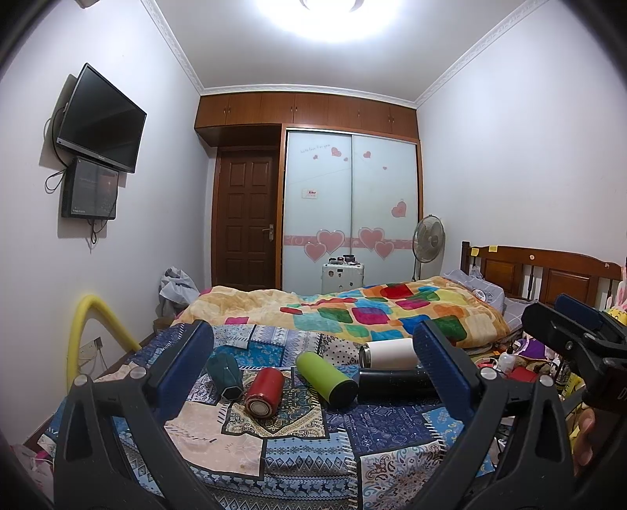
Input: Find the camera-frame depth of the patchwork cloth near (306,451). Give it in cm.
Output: 26.6 cm from the camera.
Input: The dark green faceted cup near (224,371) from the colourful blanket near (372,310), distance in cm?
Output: It comes to 80.2 cm.
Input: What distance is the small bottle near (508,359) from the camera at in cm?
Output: It's about 57.4 cm away.
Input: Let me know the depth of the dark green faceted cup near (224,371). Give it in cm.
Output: 42.0 cm from the camera.
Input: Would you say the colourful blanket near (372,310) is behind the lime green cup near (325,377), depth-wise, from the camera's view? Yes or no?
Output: yes
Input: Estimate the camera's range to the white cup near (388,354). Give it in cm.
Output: Close to 49.8 cm.
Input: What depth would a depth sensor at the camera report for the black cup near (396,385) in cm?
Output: Its depth is about 39.8 cm.
